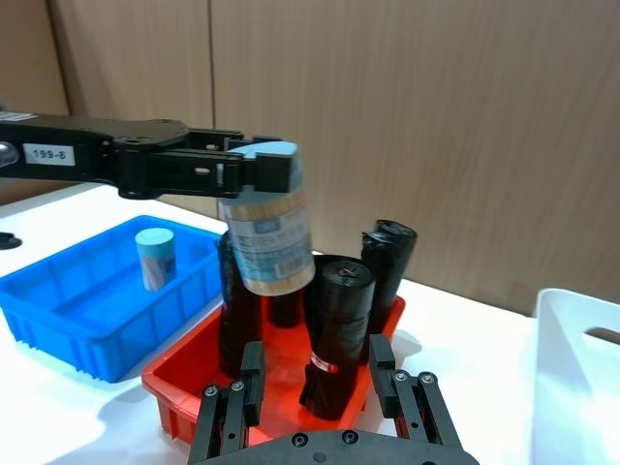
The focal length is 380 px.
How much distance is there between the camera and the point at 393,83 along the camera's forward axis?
1.711 feet

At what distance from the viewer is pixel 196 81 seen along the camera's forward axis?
673 millimetres

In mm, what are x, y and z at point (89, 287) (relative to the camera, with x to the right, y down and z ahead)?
(-302, 75, 522)

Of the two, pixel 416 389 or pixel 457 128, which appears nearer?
pixel 416 389

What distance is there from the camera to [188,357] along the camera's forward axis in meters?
0.364

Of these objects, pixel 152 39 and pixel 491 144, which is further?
pixel 152 39

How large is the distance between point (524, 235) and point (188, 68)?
1.986ft

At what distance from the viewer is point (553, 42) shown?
425mm

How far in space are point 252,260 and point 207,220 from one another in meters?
0.574

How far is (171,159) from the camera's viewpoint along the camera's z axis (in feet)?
0.547

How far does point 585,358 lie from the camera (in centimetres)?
40.9

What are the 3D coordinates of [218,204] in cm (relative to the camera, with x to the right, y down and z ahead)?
(-17.9, -5.6, 75.7)

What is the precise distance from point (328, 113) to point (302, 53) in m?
0.096

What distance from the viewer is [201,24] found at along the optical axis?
0.626 meters

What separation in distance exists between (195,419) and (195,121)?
1.831 ft

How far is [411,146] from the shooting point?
0.542m

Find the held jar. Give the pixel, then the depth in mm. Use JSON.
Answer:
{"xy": [266, 232], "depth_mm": 210}

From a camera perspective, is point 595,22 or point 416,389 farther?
point 595,22
